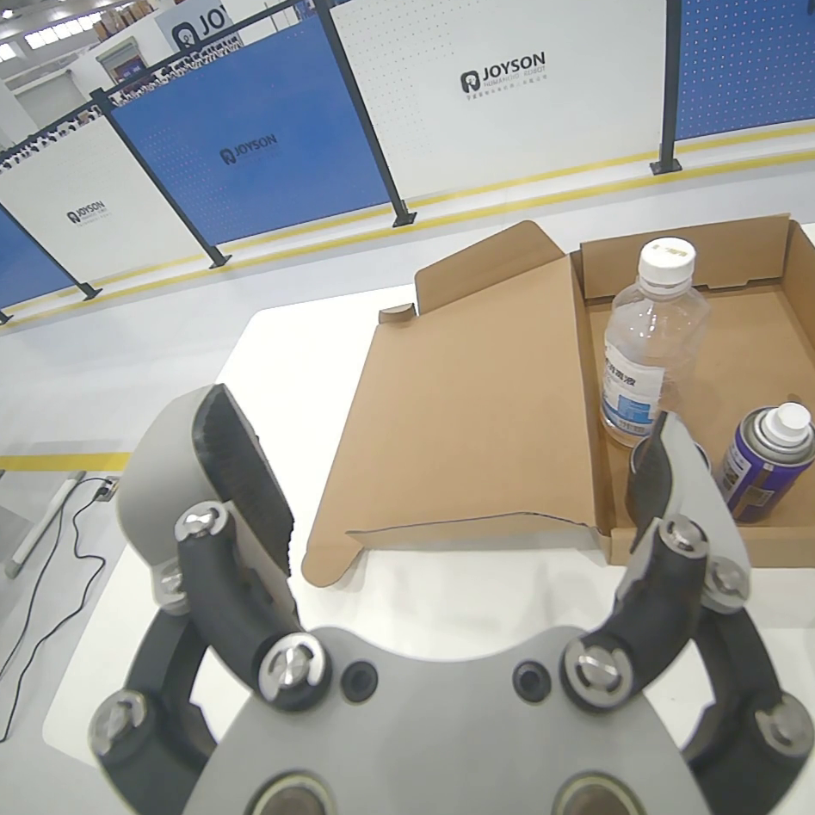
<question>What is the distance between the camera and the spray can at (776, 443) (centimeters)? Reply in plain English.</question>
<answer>The camera is separated from the spray can at (776, 443) by 23.2 cm.</answer>
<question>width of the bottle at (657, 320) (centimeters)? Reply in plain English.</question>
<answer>Measured across, the bottle at (657, 320) comes to 5.9 cm.</answer>
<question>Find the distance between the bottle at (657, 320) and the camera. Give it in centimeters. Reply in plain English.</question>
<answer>Seen from the camera, the bottle at (657, 320) lies at a depth of 25.3 cm.</answer>
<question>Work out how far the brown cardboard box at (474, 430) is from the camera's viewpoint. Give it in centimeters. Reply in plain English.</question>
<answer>Seen from the camera, the brown cardboard box at (474, 430) lies at a depth of 37.3 cm.</answer>
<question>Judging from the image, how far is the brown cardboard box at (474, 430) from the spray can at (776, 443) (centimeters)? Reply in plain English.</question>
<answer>The brown cardboard box at (474, 430) and the spray can at (776, 443) sit about 21.7 cm from each other.</answer>
